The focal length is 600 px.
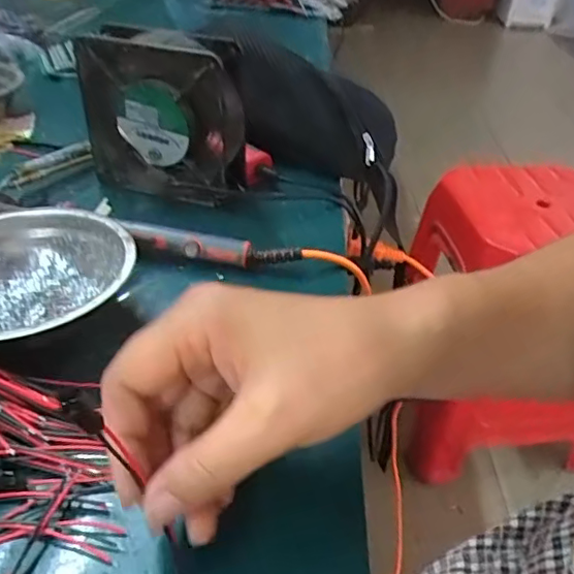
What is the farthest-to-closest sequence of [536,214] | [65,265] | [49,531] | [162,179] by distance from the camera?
[536,214] > [162,179] > [65,265] > [49,531]

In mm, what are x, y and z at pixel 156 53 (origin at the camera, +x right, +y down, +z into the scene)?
(-91, -163, 418)

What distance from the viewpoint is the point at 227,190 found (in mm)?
456

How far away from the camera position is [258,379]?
0.211 metres

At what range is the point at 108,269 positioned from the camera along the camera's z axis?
375 mm

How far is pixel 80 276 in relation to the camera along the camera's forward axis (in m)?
0.387

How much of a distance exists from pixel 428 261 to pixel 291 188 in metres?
0.753

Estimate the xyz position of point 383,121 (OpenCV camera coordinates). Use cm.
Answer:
(8.2, -14.1, 51.1)

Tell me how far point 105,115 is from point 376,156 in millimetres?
219

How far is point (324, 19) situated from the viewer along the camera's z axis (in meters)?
1.012

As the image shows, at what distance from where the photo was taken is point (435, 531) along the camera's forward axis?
1047 mm

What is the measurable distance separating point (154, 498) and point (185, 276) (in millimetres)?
209

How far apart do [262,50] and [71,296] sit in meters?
0.258

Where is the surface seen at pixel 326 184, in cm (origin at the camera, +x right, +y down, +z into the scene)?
(3.4, -8.7, 50.5)

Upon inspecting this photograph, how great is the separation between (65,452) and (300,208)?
0.859ft

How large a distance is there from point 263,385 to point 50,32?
2.396 ft

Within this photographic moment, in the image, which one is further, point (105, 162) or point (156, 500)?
point (105, 162)

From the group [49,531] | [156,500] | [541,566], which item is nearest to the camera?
[156,500]

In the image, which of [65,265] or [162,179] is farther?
[162,179]

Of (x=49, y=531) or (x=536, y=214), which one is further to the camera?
(x=536, y=214)

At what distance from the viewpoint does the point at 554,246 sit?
1.106 ft

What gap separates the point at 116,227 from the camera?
377mm

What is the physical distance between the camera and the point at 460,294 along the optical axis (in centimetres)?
26.1
